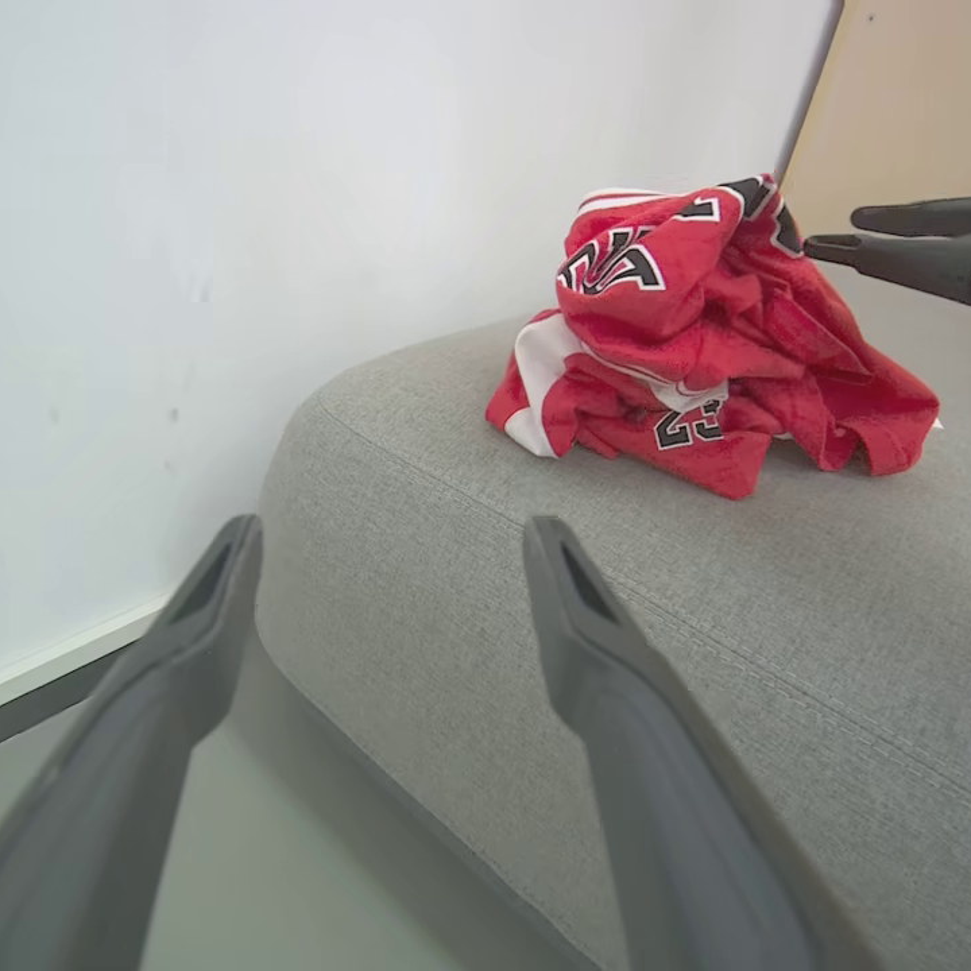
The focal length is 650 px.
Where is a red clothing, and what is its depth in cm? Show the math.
Location: (696, 351)
Edge pixels: (695, 484), (766, 174)
Size in pixels = √((766 - 695)² + (484 - 174)²) = 318 px
Real size ≈ 15.2 cm
Depth = focal length · real size / size in pixels = 650 · 15.2 / 318 = 31.1 cm
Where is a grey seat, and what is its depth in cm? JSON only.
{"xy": [871, 649], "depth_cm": 28.4}
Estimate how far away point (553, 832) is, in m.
0.357
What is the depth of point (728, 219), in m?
0.295
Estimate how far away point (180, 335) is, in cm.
50.3
